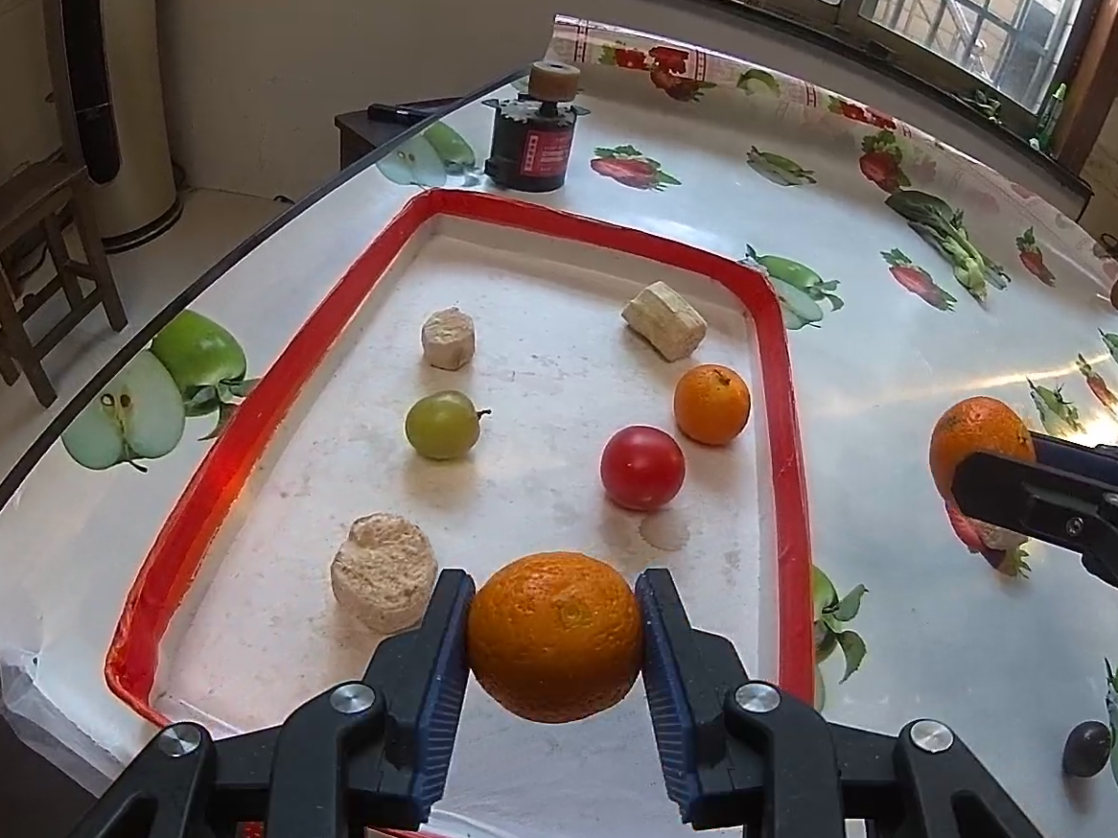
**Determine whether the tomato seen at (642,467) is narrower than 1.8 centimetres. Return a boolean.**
false

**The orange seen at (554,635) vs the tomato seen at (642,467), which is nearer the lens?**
the orange

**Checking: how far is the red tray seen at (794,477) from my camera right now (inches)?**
8.7 inches

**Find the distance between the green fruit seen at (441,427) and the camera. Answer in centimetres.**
21.5 centimetres

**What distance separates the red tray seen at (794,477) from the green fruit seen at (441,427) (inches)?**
5.5 inches

